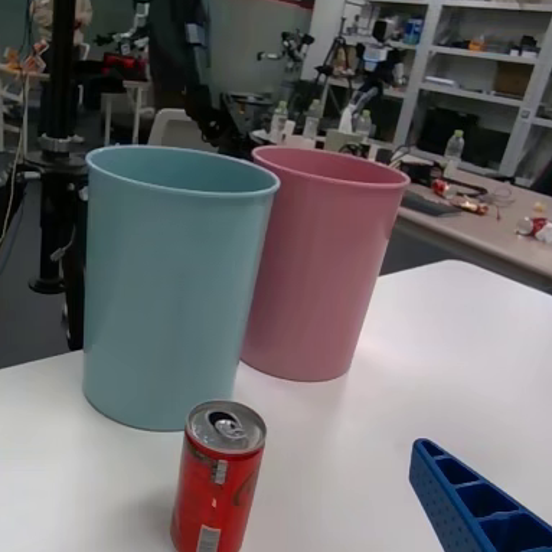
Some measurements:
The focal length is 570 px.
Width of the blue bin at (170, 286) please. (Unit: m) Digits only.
0.145
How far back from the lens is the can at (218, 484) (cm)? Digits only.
34.9
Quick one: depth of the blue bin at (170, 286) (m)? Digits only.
0.442
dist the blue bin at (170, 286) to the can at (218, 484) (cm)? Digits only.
16.0
